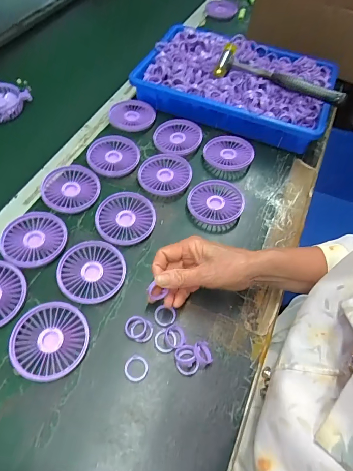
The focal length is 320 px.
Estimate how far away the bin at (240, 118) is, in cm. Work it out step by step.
Endpoints: (133, 69), (325, 129)
Actual size ≈ 40.5 cm
Apparent size = √((325 − 133)² + (129 − 69)²) = 201 px
Depth = focal length × actual size ÷ apparent size = 320 × 40.5 ÷ 201 = 64.5 cm
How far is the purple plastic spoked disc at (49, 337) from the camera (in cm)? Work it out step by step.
Endpoints: (8, 342), (89, 342)
Actual size ≈ 9.7 cm
Apparent size = 89 − 8 = 81 px
Depth = focal length × actual size ÷ apparent size = 320 × 9.7 ÷ 81 = 38.3 cm
